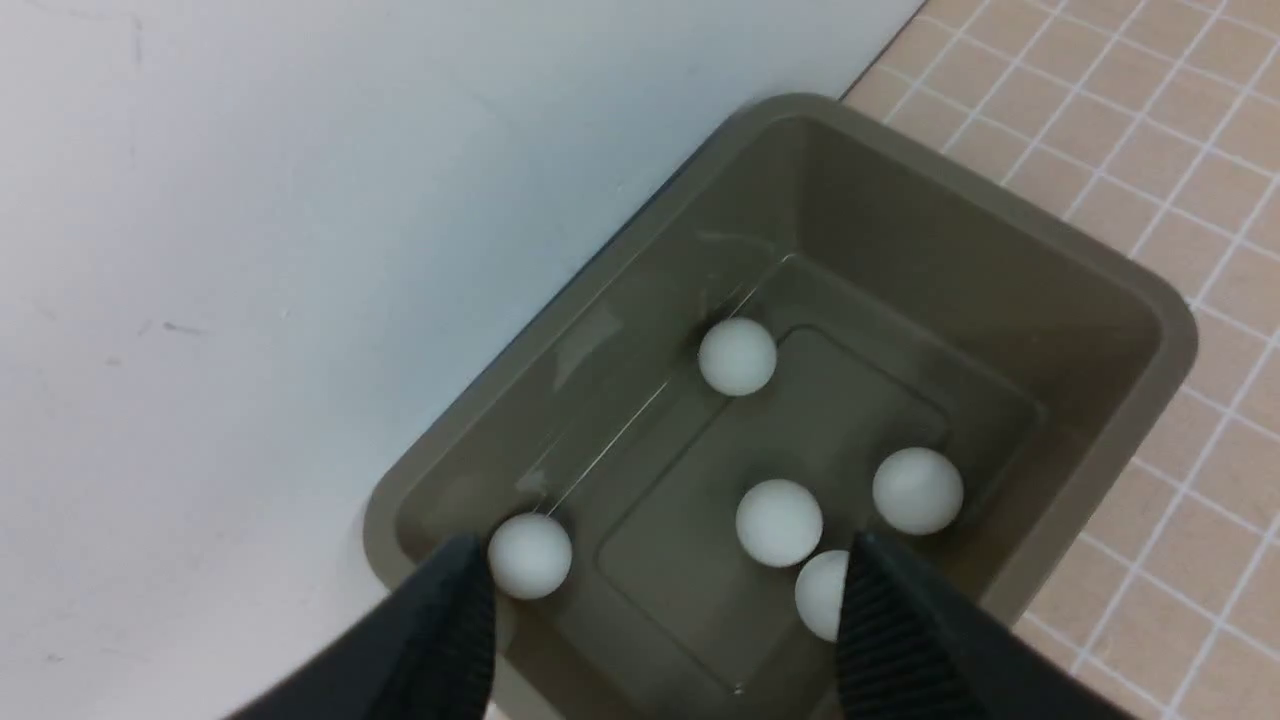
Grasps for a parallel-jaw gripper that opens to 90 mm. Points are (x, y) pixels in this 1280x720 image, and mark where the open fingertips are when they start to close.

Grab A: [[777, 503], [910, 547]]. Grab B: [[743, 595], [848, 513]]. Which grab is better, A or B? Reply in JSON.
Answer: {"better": "B", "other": "finger_hits_object"}

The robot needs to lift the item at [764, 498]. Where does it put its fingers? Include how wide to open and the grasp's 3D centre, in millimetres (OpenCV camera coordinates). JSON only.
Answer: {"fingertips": [[749, 593], [846, 520]], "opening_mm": 59, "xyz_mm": [73, 88, 429]}

